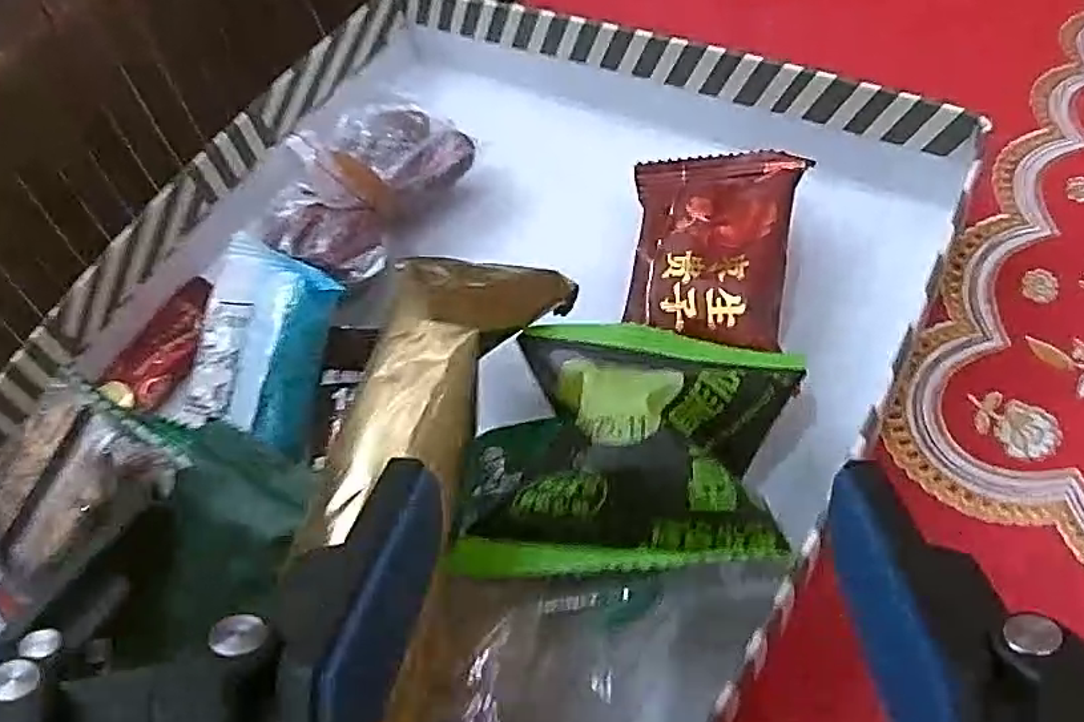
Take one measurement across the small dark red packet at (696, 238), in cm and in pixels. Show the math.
True span ≈ 3.9 cm
Opposite edges: (640, 229), (787, 254)
Span in the image = sqrt((787 - 640)^2 + (254 - 229)^2) = 149 px
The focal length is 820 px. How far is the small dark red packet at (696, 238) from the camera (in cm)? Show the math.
Distance = focal length * true span / span in the image = 820 * 3.9 / 149 = 21.5 cm
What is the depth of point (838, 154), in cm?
23.8
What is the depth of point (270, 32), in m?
0.476
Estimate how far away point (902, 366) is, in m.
0.167
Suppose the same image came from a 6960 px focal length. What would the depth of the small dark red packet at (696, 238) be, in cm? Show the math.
Distance = focal length * true span / span in the image = 6960 * 3.9 / 149 = 182.2 cm
